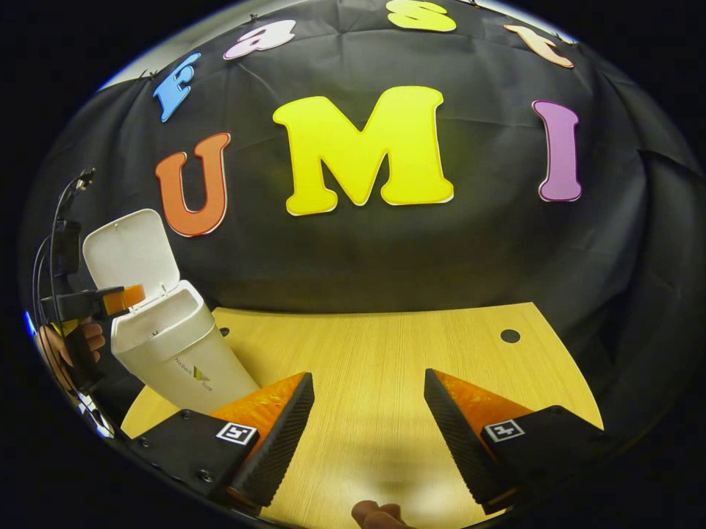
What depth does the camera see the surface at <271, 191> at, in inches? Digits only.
20.0

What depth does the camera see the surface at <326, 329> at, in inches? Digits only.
24.9

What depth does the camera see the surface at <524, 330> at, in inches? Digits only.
18.9

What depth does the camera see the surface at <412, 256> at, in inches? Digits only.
20.9

